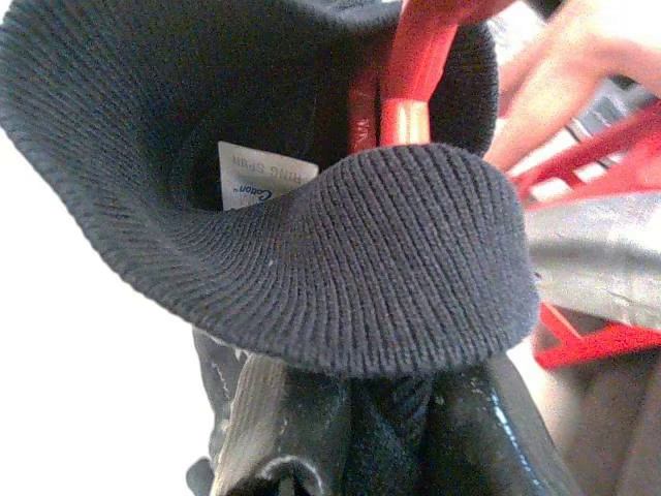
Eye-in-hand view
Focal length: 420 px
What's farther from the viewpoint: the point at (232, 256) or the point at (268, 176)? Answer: The point at (268, 176).
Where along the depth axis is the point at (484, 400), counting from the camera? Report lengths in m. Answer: 0.057 metres.
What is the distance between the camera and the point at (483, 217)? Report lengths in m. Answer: 0.059 metres.
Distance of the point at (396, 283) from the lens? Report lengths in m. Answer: 0.055 metres.
